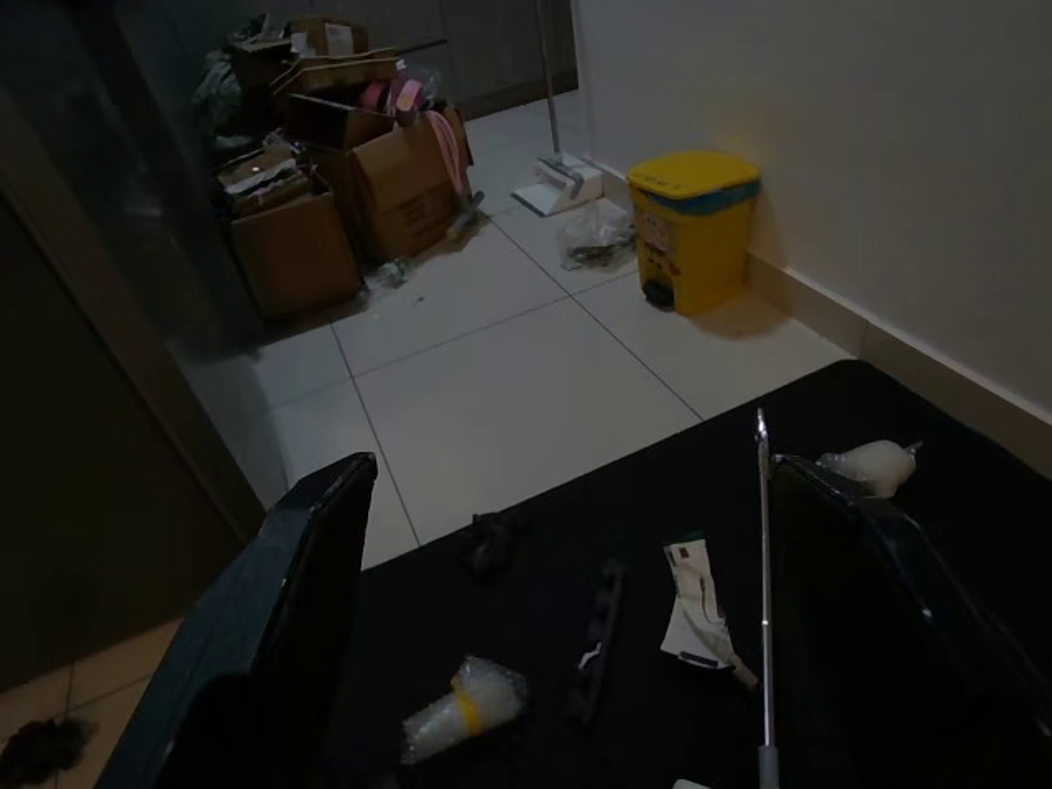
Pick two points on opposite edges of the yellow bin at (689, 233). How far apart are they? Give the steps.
Real size ≈ 22.0 cm
Edge pixels: (638, 239), (748, 227)
Size in the image = sqrt((748 - 638)^2 + (239 - 227)^2) = 111 px
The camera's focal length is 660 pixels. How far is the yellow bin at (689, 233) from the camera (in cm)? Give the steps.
Depth = focal length * real size / size in the image = 660 * 22.0 / 111 = 130.8 cm
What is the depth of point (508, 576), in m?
0.95
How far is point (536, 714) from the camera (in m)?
0.79
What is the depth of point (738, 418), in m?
1.12
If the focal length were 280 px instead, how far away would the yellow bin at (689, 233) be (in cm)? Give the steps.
Depth = focal length * real size / size in the image = 280 * 22.0 / 111 = 55.5 cm
